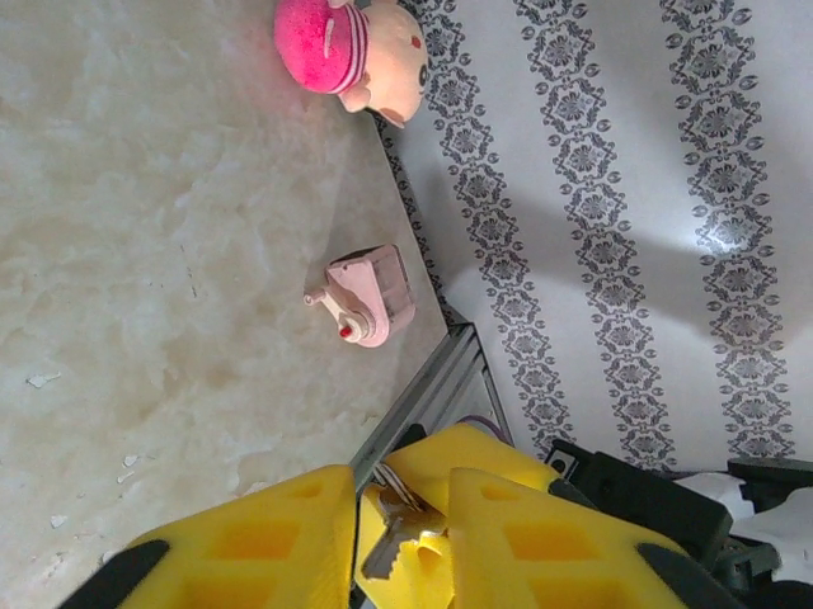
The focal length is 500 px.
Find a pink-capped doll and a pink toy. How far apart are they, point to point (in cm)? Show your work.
Pink-capped doll: pixel (349, 52), depth ~ 45.0 cm
Pink toy: pixel (370, 298), depth ~ 46.4 cm
Difference across the image ~ 22.4 cm
Depth difference = 46.4 - 45.0 = 1.4 cm
Distance = sqrt(difference across the image**2 + depth difference**2) = sqrt(22.4**2 + 1.4**2) = 22.4 cm
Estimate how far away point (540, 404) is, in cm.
75.4
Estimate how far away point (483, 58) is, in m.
0.577
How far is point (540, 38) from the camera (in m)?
0.541
